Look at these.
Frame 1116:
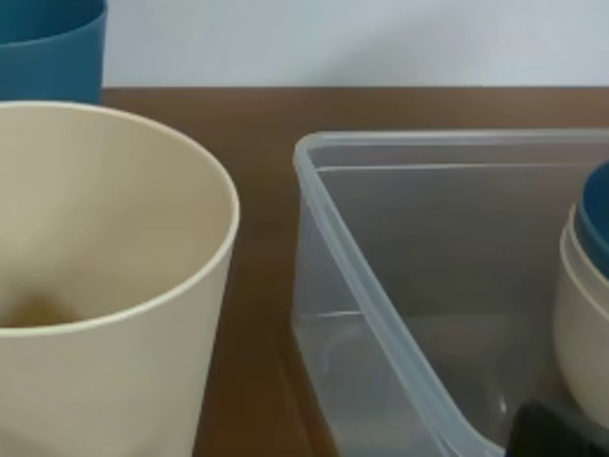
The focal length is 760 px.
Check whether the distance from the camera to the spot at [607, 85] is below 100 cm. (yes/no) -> Yes
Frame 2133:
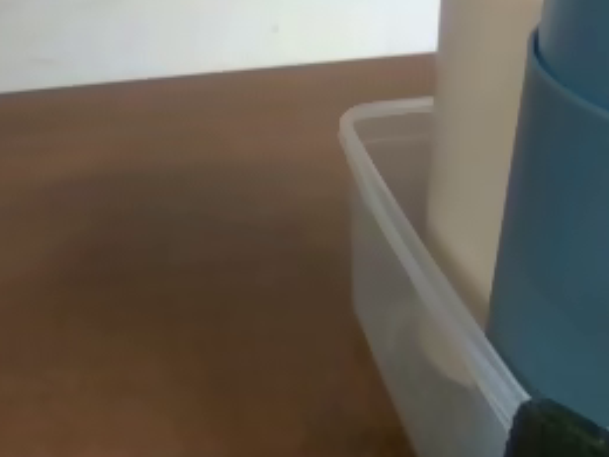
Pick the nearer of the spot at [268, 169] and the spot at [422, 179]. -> The spot at [422, 179]
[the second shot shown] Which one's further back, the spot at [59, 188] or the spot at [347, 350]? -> The spot at [59, 188]
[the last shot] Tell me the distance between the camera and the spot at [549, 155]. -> 19.5 cm
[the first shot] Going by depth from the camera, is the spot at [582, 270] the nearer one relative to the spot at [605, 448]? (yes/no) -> No
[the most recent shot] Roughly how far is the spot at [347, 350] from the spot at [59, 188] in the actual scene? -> 21.8 cm
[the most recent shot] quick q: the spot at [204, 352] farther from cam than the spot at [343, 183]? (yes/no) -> No
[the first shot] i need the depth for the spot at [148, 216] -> 19.3 cm
